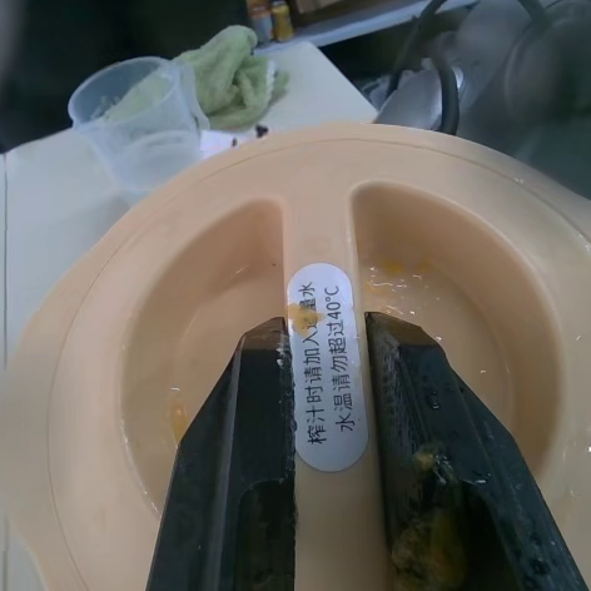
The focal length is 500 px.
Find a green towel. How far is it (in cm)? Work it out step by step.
Position in the image: (239, 83)
Edge pixels: (213, 39), (260, 118)
Apparent size = √((260 - 213)² + (118 - 39)²) = 92 px
Actual size ≈ 9.5 cm
Distance from the camera = focal length × actual size / apparent size = 500 × 9.5 / 92 = 51.6 cm
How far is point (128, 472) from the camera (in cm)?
9.8
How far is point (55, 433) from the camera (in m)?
0.100
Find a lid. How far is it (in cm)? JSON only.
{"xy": [549, 302], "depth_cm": 9.8}
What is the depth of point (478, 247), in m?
0.110
